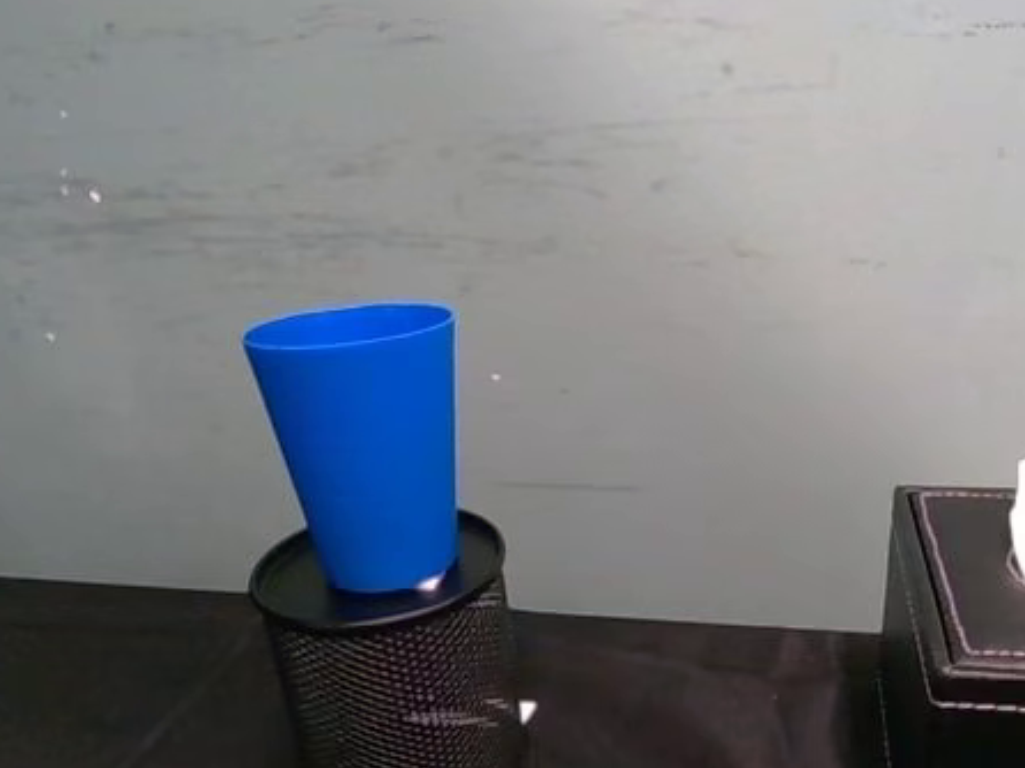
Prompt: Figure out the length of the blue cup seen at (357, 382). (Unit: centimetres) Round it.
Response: 9 centimetres

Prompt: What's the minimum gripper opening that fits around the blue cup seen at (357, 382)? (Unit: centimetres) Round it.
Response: 5 centimetres

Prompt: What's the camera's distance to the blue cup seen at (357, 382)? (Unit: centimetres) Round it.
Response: 25 centimetres

